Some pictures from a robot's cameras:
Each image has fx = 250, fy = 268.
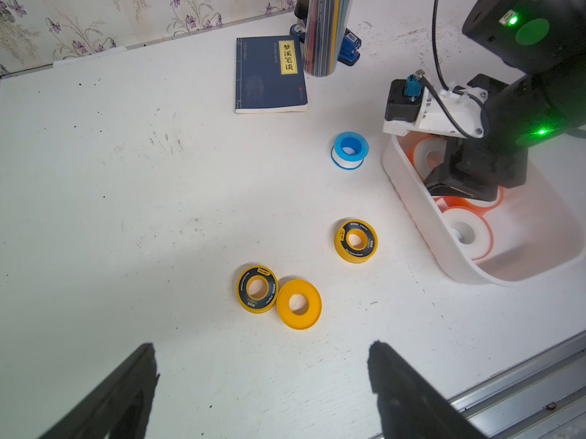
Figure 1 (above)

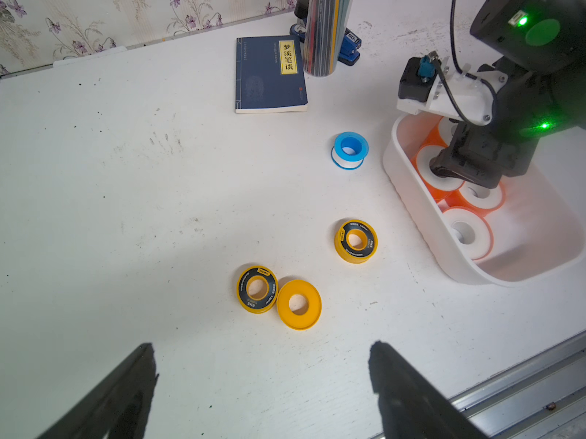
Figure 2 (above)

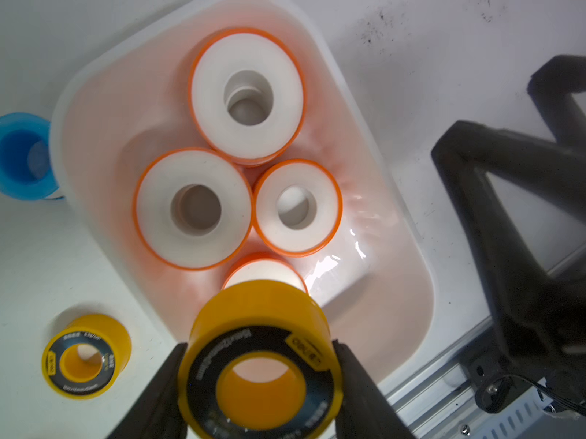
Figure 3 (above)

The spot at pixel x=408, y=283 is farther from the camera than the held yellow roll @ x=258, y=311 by 11.5 cm.
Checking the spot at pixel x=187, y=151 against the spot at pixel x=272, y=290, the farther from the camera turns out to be the spot at pixel x=187, y=151.
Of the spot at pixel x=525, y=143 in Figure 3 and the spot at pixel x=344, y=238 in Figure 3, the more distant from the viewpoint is the spot at pixel x=344, y=238 in Figure 3.
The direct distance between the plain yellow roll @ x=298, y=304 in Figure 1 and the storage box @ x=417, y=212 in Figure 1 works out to 20.3 cm.
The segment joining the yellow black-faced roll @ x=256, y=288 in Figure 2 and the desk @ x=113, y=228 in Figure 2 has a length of 22.9 cm.
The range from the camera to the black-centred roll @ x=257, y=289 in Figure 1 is 32.1 cm.
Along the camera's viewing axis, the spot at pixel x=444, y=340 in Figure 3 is 26.1 cm out.
